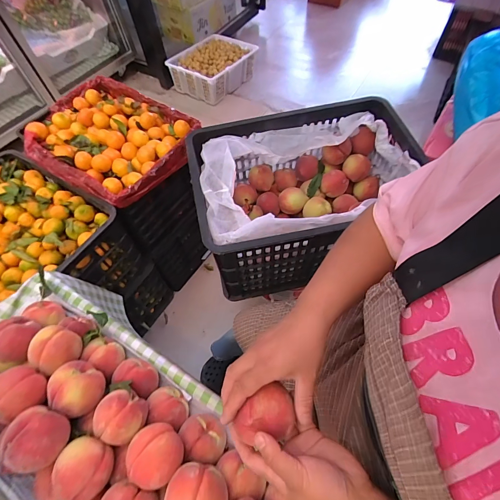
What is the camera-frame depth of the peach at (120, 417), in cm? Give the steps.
Edge pixels: (120, 389), (120, 446)
True span parallel to the image plane ≈ 7.8 cm
Span in pixels = 446 - 389 = 57 px
Focal length ≈ 310 px
Distance from the camera = focal length × true span / span in pixels = 310 × 7.8 / 57 = 42.4 cm
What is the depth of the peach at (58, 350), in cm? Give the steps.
Edge pixels: (69, 329), (40, 372)
True span parallel to the image plane ≈ 7.8 cm
Span in pixels = √((69 - 40)² + (372 - 329)²) = 52 px
Distance from the camera = focal length × true span / span in pixels = 310 × 7.8 / 52 = 46.5 cm
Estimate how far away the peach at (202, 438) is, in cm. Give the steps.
Edge pixels: (204, 413), (204, 463)
True span parallel to the image plane ≈ 7.2 cm
Span in pixels = 463 - 413 = 50 px
Distance from the camera = focal length × true span / span in pixels = 310 × 7.2 / 50 = 44.6 cm
